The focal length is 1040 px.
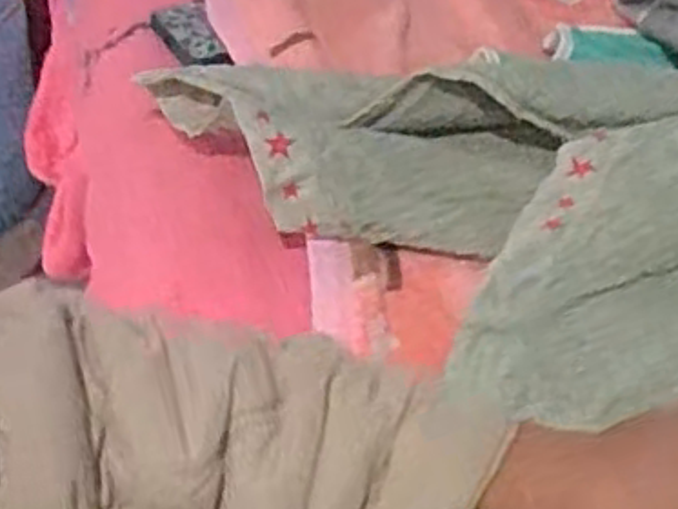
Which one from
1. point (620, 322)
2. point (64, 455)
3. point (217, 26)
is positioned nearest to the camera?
point (64, 455)

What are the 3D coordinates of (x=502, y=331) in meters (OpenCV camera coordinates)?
(0.075, 0.035, 0.482)

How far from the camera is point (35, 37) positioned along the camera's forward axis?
0.963 meters

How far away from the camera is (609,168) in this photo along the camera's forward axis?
533 millimetres

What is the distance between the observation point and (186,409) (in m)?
0.329

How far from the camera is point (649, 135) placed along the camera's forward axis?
0.554 m

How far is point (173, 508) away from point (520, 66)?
367 mm

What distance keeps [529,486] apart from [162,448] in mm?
128

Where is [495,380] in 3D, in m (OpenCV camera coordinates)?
(0.070, 0.056, 0.471)

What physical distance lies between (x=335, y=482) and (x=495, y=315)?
17.5 cm

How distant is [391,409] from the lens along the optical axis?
1.140 ft

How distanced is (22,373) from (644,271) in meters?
0.314

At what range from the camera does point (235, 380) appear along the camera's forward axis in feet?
1.110

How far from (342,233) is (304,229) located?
20 mm

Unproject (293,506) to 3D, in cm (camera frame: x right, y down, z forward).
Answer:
(-1.4, 7.5, 32.3)

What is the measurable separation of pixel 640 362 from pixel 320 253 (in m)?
0.165

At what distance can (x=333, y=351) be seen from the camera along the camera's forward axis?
35.1 centimetres

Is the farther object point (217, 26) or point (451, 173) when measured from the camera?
point (217, 26)

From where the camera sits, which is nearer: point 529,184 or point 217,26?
point 529,184

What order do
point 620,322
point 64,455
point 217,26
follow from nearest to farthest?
point 64,455
point 620,322
point 217,26

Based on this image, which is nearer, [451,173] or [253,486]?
[253,486]

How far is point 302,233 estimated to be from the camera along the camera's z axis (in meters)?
0.533

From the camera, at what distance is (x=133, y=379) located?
1.091ft
